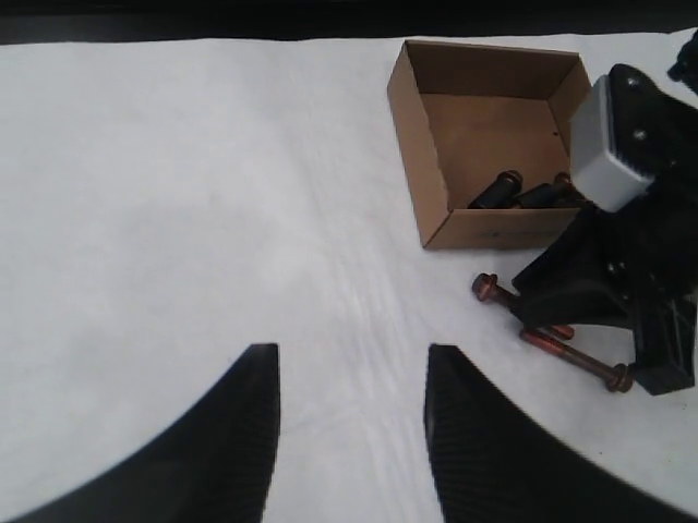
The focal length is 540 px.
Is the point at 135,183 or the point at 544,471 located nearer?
the point at 544,471

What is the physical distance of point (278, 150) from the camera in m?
0.385

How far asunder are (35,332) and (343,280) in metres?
0.177

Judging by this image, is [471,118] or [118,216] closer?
[118,216]

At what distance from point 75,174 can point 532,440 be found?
33.8 cm

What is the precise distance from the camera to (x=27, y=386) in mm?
283

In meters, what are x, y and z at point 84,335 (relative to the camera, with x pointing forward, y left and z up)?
(0.300, 0.147, -0.054)

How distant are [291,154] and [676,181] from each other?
246 mm

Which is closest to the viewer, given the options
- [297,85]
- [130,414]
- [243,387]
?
[243,387]

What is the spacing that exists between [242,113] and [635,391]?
33.2 centimetres

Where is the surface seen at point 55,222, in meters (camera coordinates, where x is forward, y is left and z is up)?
(0.326, 0.177, 0.009)

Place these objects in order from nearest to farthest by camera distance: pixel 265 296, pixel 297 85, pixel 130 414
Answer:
pixel 130 414 → pixel 265 296 → pixel 297 85

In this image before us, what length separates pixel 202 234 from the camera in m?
0.343

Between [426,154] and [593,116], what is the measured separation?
0.468 feet

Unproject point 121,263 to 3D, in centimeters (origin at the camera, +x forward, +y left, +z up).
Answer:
(32.4, 13.6, -1.5)

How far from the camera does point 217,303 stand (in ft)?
1.067

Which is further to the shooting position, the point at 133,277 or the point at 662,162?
the point at 133,277

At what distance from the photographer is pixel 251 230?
35.2 centimetres

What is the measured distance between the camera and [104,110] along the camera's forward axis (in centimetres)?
36.8

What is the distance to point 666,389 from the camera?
0.749ft

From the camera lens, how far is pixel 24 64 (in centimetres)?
37.1

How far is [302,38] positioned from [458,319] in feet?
0.864

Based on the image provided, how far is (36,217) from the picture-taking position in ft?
1.064
